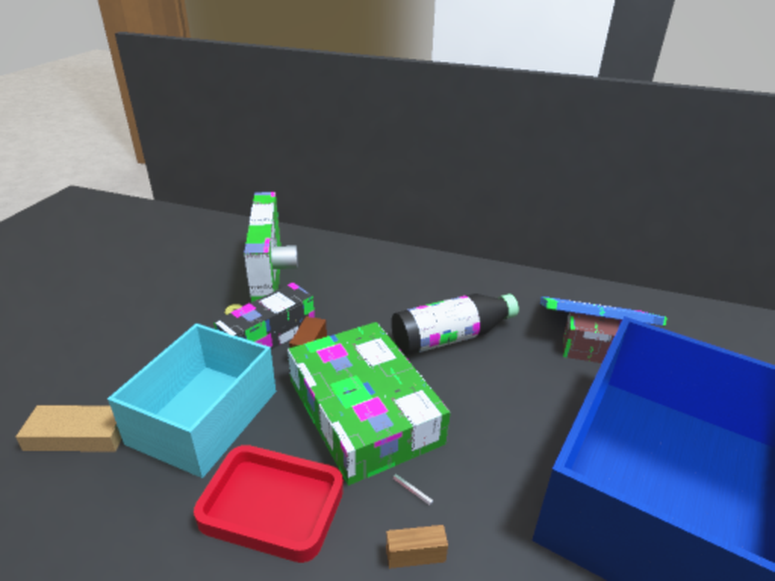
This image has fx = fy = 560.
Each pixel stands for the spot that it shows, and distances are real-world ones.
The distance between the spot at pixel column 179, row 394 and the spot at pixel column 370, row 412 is 9 in.
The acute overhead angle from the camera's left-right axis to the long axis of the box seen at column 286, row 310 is 46 degrees.
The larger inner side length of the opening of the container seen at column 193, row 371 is 5 in.
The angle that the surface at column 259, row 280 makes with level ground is 90 degrees.
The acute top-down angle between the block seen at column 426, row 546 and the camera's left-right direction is 7 degrees.
